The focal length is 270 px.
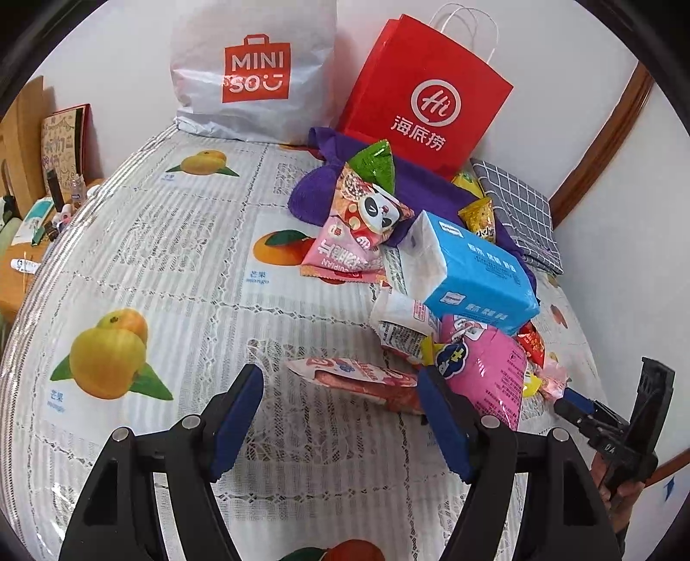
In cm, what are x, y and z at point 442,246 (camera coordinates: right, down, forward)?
(8.6, -4.5, 20.8)

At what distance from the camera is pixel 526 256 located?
1.444 ft

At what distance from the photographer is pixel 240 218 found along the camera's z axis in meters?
0.220

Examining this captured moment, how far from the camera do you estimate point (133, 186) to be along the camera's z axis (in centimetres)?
19.3

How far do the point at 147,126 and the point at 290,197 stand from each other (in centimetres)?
44.6

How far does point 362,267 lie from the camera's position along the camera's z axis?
216 mm

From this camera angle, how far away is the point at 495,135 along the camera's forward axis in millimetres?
451

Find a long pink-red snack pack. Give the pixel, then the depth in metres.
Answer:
(359, 379), 0.134 metres

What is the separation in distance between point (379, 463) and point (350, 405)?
42 millimetres

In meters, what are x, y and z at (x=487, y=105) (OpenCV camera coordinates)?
(0.246, -0.325, 0.303)

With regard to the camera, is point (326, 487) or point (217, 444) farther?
point (326, 487)

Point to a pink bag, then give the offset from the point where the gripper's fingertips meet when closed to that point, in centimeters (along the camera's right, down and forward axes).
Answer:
(483,379), offset (8.7, 1.4, 1.0)

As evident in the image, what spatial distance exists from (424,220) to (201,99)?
33.0cm

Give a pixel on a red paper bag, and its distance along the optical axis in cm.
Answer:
[428, 107], 31.9 cm

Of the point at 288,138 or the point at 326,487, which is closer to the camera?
the point at 326,487

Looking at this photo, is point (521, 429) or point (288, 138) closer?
point (521, 429)

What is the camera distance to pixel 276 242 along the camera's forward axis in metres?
0.217

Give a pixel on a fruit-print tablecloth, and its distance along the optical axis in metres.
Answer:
[180,259], 0.172 metres

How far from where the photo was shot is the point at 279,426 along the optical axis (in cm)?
13.3

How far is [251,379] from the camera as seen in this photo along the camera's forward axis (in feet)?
0.325

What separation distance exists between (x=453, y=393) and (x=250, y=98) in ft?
1.242

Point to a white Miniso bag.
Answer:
(254, 73)
